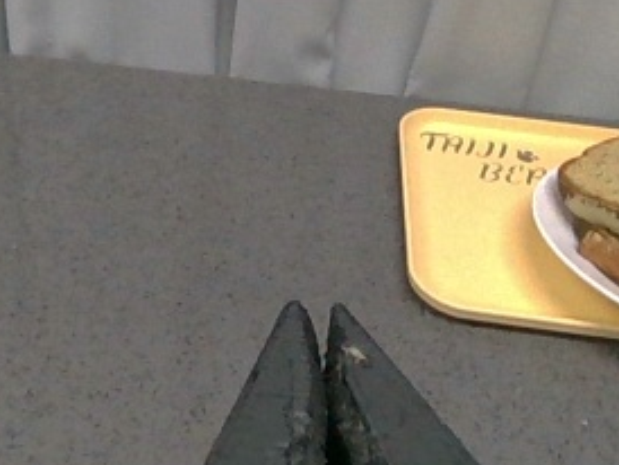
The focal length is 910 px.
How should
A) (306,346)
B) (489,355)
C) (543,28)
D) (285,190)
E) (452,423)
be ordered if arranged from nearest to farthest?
(306,346) < (452,423) < (489,355) < (285,190) < (543,28)

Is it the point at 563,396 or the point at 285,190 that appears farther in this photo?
the point at 285,190

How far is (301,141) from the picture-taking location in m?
0.666

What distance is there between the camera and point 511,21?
0.691 m

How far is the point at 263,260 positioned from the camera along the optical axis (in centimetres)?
55.0

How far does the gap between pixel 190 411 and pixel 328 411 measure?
0.377m

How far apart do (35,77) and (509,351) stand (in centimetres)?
41.6

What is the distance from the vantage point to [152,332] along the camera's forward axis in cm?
48.7

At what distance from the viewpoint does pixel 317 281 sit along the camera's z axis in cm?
54.1

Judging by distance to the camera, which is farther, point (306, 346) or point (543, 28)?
point (543, 28)

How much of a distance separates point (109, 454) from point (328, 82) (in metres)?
0.407

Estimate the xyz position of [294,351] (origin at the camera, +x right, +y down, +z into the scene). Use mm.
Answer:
(-2, 11, 90)

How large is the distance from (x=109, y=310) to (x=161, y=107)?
0.758ft

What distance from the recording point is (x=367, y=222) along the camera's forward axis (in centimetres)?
59.6

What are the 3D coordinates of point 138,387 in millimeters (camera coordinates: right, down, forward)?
(-87, 78, 455)

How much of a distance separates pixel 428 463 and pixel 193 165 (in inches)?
21.93

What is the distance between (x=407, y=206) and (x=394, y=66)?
0.574 feet

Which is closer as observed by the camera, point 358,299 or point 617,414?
point 617,414

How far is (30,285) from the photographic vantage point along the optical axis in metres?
0.505

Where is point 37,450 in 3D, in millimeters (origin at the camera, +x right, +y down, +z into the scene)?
(-126, 101, 415)

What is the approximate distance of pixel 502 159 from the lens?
2.216 feet

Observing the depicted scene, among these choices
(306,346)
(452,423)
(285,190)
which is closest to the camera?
(306,346)

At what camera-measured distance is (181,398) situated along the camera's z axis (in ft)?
1.486
